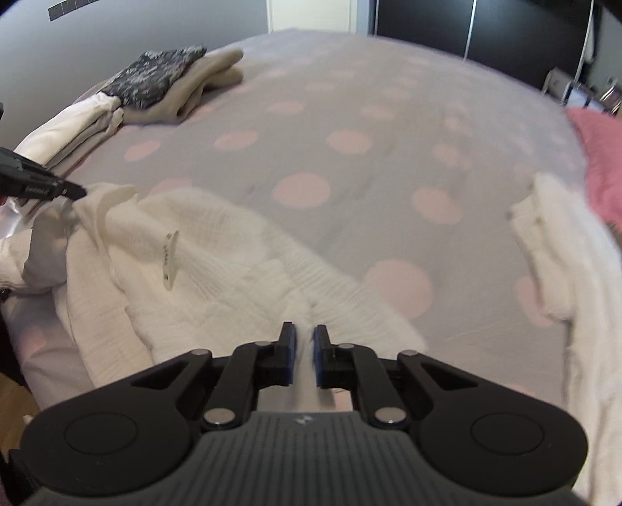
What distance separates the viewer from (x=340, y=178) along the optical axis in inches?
15.45

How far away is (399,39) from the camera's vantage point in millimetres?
1747

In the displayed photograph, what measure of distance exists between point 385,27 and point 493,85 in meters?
1.520

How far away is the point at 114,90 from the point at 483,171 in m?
0.818

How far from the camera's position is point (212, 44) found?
171.6 cm

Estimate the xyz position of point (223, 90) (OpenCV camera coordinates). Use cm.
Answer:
(-20.6, -43.0, 61.6)

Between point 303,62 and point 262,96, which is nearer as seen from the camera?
point 262,96

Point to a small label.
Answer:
(170, 259)

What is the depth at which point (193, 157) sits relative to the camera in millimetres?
429

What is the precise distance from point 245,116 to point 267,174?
0.215 m

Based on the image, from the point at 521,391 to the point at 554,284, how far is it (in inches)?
5.85

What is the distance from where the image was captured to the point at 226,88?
62.4cm

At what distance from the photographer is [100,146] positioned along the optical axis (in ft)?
1.620

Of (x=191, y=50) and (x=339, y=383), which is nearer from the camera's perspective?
(x=339, y=383)

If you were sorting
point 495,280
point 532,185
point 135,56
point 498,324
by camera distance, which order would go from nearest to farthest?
point 498,324 → point 495,280 → point 532,185 → point 135,56

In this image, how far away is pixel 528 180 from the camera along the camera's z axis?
422 millimetres

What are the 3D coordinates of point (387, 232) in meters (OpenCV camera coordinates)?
(0.096, -0.037, 0.334)

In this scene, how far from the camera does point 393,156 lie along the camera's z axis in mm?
433
